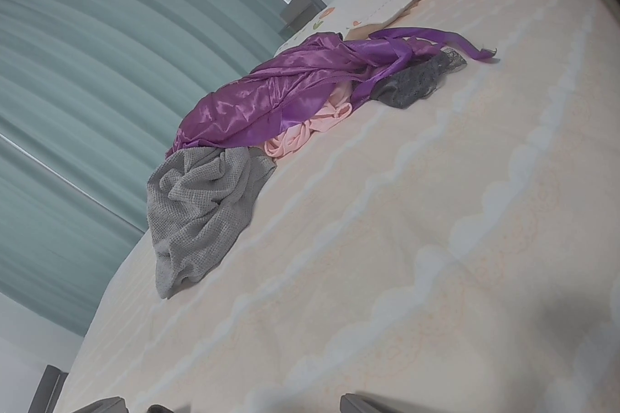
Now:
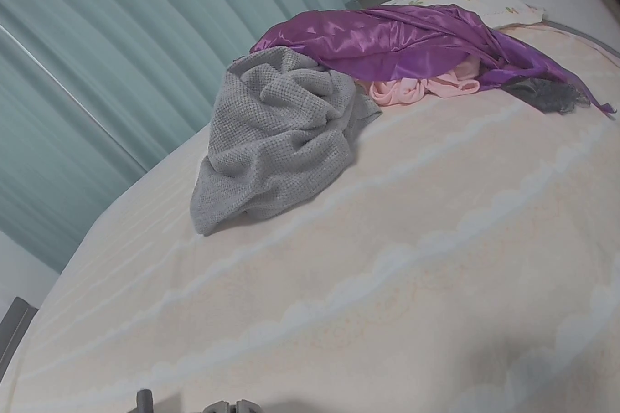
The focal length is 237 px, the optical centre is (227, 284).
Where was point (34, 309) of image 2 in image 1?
[65, 373]
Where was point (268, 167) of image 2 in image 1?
[181, 252]
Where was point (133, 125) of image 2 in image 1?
[123, 194]
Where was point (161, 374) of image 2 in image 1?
[140, 400]
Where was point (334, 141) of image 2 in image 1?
[222, 218]
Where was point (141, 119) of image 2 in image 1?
[129, 187]
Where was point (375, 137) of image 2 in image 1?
[265, 195]
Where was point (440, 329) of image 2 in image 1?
[254, 348]
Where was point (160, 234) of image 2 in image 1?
[146, 299]
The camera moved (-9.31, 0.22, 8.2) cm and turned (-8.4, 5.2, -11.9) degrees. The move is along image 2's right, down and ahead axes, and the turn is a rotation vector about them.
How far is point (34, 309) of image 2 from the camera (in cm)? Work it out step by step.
In image 1: (65, 373)
Lens distortion: too large to triangulate
Estimated depth ≈ 190.3 cm
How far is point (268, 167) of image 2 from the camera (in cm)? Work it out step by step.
In image 1: (181, 252)
Lens distortion: too large to triangulate
Estimated depth ≈ 16.3 cm
